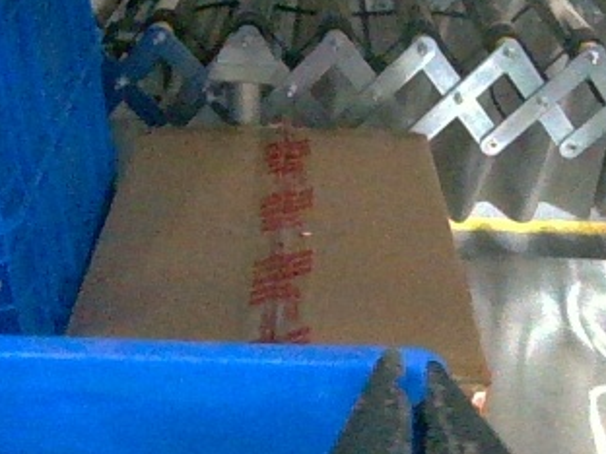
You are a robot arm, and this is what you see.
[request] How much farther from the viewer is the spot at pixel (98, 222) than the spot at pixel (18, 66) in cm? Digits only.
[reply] 24.5
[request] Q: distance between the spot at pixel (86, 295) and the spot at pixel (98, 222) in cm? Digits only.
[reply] 12.9
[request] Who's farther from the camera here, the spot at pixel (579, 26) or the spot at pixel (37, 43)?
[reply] spot at pixel (579, 26)
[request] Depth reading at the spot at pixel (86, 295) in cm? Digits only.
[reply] 73.7
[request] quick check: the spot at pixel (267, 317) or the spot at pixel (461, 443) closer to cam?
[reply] spot at pixel (461, 443)
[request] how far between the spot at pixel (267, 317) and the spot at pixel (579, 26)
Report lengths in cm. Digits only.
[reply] 62.3
